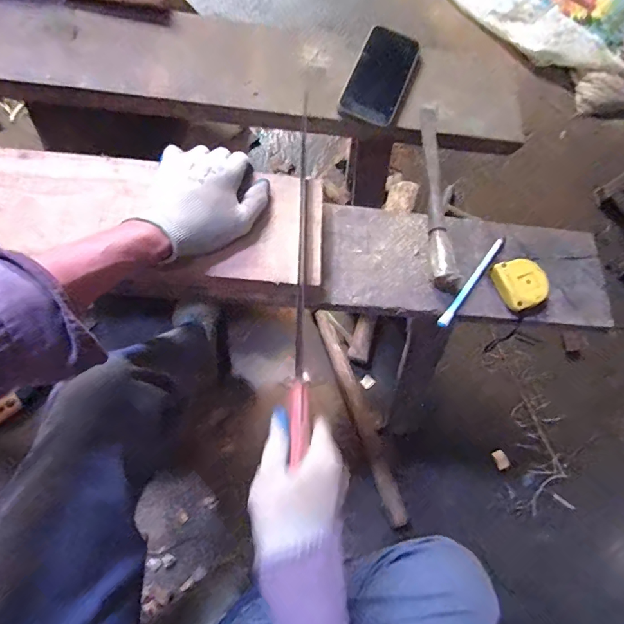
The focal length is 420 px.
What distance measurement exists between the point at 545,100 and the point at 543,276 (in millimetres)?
1080

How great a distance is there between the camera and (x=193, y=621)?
60.6 cm

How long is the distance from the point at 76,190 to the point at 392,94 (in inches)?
16.39

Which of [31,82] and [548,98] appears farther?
[548,98]

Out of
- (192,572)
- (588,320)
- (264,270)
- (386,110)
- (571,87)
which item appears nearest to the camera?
(264,270)

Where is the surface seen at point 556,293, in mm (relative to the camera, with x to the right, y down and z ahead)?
(301, -23, 515)

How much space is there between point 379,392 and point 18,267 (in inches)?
29.23

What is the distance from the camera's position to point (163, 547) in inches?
30.63

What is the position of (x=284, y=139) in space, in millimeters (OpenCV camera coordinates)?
(-72, -458, 1107)

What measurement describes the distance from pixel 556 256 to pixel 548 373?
1.700 ft

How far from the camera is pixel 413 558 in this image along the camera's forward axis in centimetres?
47.8

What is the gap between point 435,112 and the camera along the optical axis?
57.6 centimetres

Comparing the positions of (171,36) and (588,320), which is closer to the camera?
(588,320)

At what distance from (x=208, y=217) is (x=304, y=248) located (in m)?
0.11

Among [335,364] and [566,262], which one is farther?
[335,364]

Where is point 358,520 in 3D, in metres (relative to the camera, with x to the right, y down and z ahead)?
(0.094, 0.418, 0.838)

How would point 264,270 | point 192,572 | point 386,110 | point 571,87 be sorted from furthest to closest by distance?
point 571,87, point 192,572, point 386,110, point 264,270

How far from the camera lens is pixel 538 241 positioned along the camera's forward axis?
21.34 inches

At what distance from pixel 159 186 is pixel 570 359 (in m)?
0.98

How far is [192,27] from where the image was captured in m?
0.57

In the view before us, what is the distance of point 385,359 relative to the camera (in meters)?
0.93

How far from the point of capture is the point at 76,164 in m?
0.44

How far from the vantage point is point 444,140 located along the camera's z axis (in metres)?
0.58
